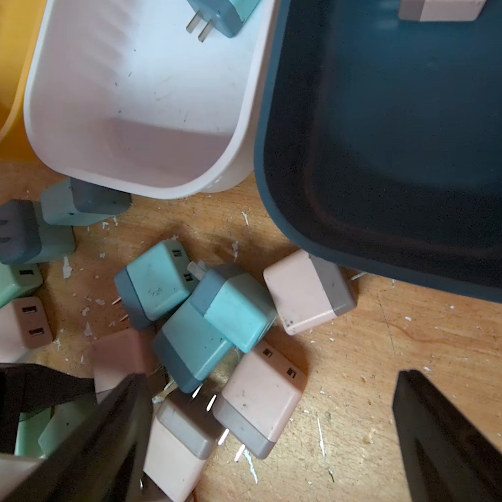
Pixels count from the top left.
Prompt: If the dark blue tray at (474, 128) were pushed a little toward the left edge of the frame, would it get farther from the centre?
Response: No.

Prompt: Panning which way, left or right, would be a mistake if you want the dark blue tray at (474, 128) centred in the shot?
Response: Left.

